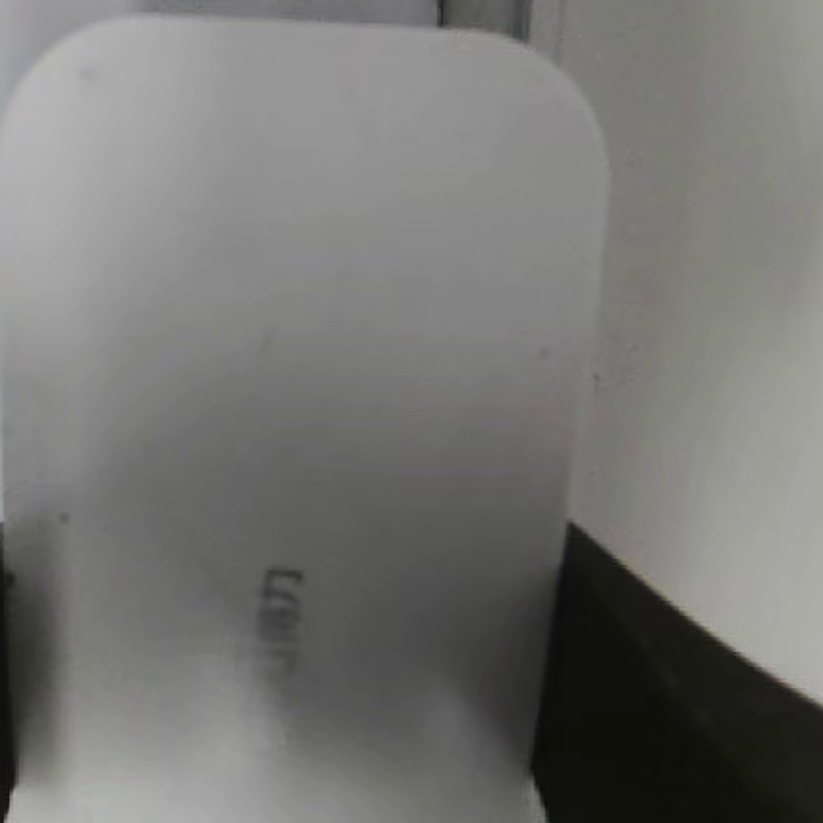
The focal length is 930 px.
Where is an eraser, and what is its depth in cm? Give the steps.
Location: (289, 341)
Opposite edges: (4, 444), (571, 444)
Span in pixels = 571 - 4 = 567 px
Real span: about 5.9 cm
Depth = focal length * real span / span in pixels = 930 * 5.9 / 567 = 9.7 cm
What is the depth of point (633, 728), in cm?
8.4
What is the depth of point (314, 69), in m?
0.089
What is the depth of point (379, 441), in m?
0.095
